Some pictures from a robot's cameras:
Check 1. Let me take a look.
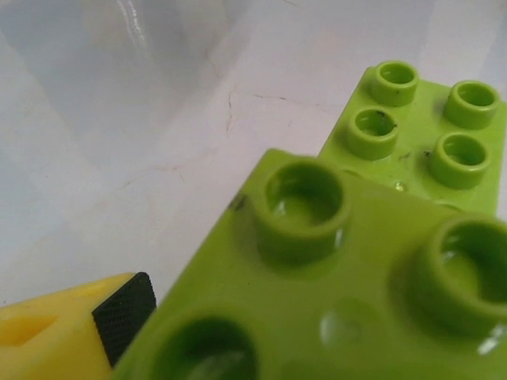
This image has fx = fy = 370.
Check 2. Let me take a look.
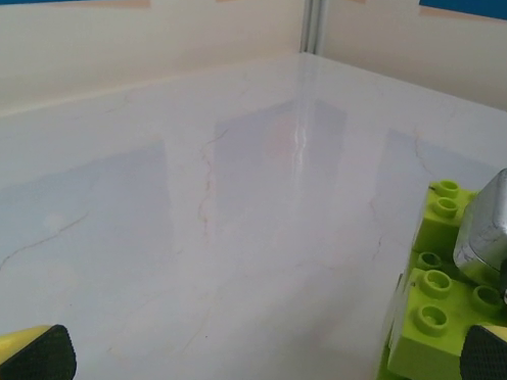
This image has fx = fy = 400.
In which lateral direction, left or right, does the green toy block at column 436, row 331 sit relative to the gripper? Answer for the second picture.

right

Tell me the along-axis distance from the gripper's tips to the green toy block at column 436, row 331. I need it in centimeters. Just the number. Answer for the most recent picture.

3.3

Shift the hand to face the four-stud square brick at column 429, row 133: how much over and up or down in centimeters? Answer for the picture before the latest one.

right by 2.4 / up by 4.5

